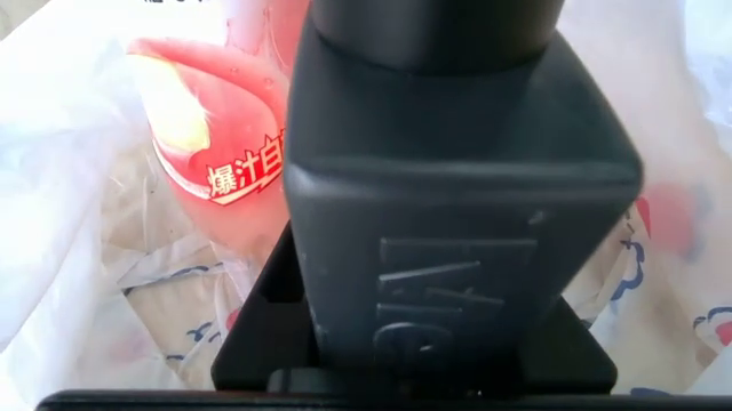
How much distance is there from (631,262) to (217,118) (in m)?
0.140

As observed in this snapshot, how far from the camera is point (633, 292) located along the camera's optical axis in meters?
0.123

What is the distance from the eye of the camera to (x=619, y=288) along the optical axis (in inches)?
4.86

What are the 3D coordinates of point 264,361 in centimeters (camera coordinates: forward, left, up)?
(7.2, 1.9, -3.0)

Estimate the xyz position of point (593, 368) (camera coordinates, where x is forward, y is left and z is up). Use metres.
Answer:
(0.069, -0.042, -0.029)

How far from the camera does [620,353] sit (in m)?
0.112

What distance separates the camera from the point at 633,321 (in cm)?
11.7

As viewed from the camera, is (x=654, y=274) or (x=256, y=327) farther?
(x=654, y=274)

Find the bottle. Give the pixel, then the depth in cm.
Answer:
(212, 126), 9.7 cm

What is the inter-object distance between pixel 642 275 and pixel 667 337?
0.021 m

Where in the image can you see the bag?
(69, 239)

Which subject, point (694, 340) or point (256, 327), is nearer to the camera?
point (256, 327)

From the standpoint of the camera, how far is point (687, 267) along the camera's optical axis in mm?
121

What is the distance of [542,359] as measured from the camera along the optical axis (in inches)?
2.74

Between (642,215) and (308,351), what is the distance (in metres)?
0.131

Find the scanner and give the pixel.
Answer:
(458, 206)

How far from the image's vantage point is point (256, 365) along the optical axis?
0.071 meters

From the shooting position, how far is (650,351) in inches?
4.39

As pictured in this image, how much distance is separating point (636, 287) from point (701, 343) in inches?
0.83
